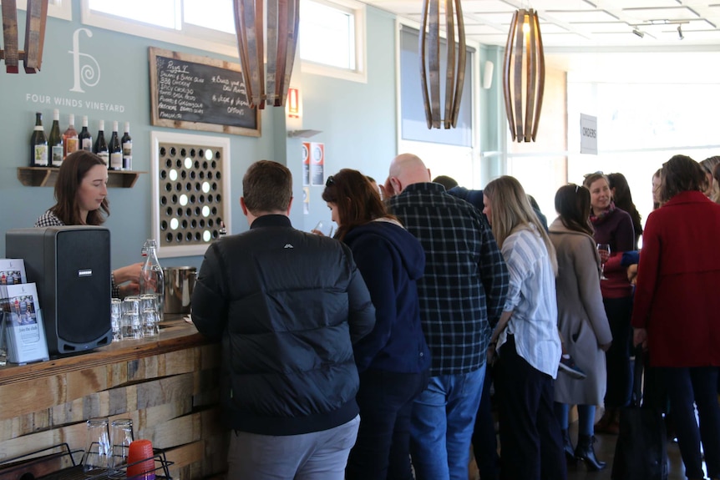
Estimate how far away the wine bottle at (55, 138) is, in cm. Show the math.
Endpoints: (55, 109), (56, 167)
Physical size ~ 36.7 cm
Size in the image = sqrt((56 - 55)**2 + (167 - 109)**2) = 58 px
Focal length ~ 720 px
Depth = focal length * physical size / size in the image = 720 * 36.7 / 58 = 455.6 cm
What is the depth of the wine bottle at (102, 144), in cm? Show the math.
Endpoints: (101, 120), (108, 168)
Physical size ~ 32.8 cm
Size in the image = sqrt((108 - 101)**2 + (168 - 120)**2) = 49 px
Depth = focal length * physical size / size in the image = 720 * 32.8 / 49 = 482.0 cm
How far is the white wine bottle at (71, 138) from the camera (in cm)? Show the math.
Endpoints: (70, 114), (70, 154)
Physical size ~ 25.4 cm
Size in the image = 154 - 114 = 40 px
Depth = focal length * physical size / size in the image = 720 * 25.4 / 40 = 457.2 cm
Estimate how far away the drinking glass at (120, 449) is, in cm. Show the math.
Endpoints: (123, 418), (124, 473)
Physical size ~ 15.1 cm
Size in the image = sqrt((124 - 123)**2 + (473 - 418)**2) = 55 px
Depth = focal length * physical size / size in the image = 720 * 15.1 / 55 = 197.7 cm
